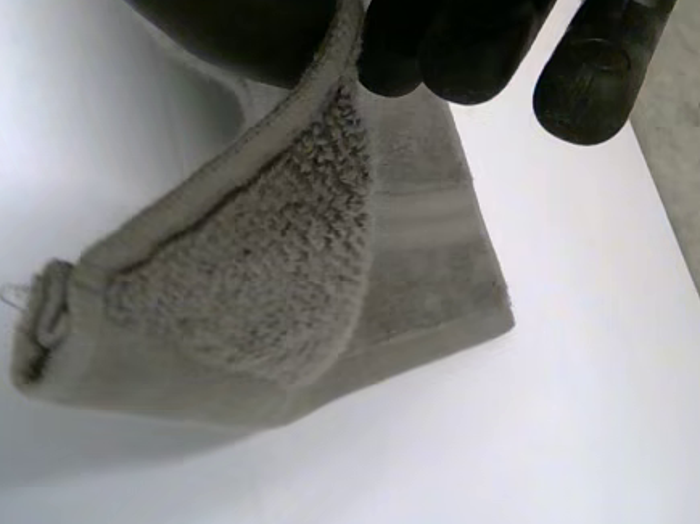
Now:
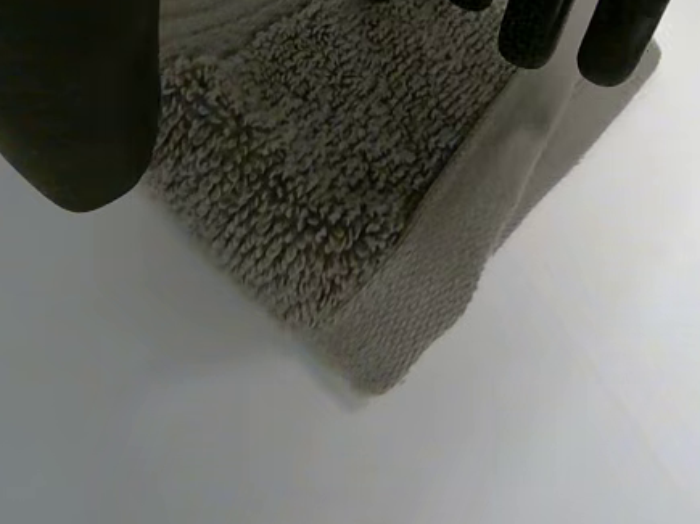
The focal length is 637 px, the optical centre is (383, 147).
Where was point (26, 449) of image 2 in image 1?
out of view
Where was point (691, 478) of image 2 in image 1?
out of view
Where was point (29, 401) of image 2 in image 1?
out of view
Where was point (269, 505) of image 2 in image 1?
out of view
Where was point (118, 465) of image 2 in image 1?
out of view
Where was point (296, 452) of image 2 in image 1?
out of view
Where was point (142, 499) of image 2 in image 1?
out of view
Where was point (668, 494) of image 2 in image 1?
out of view
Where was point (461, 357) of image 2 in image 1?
out of view
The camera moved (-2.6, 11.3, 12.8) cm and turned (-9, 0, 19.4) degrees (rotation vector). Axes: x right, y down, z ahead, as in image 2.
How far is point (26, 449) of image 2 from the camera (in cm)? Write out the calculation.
Match in image 1: out of view, so can't triangulate
Estimated depth ≈ 10.2 cm
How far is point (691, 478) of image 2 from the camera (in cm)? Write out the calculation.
Match in image 1: out of view, so can't triangulate
Estimated depth ≈ 16.9 cm
